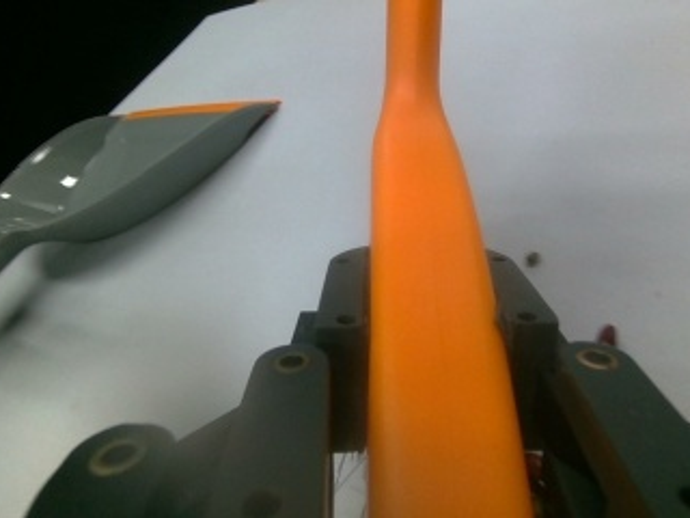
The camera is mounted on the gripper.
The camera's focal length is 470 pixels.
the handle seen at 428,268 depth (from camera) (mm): 82
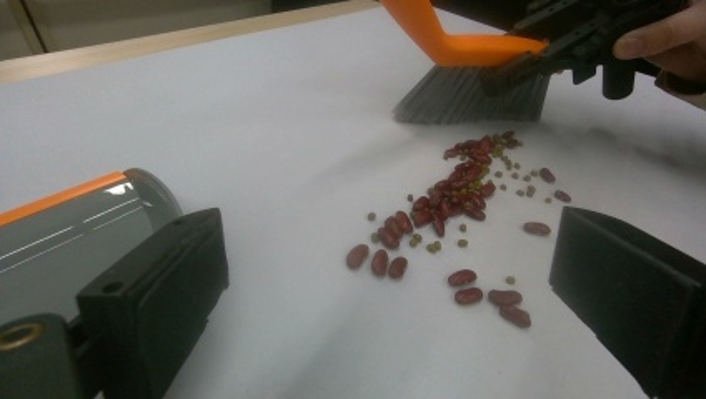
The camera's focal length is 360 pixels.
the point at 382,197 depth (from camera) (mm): 237
